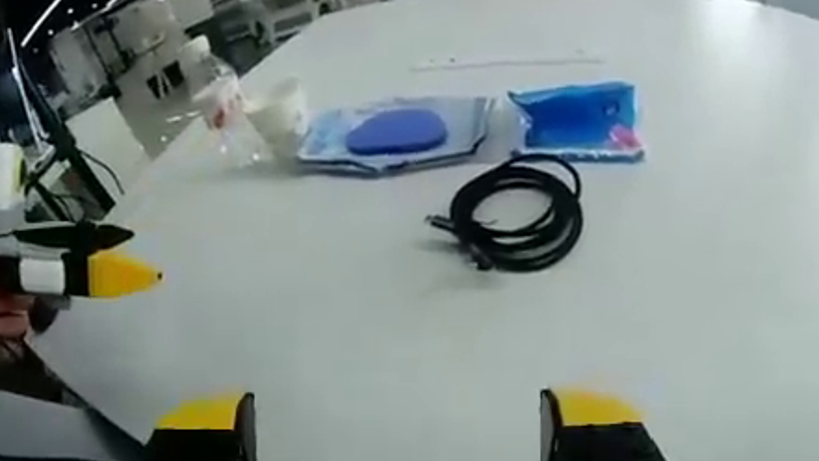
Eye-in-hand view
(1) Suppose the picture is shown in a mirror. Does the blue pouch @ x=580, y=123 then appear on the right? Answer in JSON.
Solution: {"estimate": "no"}
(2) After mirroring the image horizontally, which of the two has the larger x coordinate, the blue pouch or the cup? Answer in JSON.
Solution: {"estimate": "the cup"}
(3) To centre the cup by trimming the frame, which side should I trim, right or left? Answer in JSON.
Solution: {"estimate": "right"}
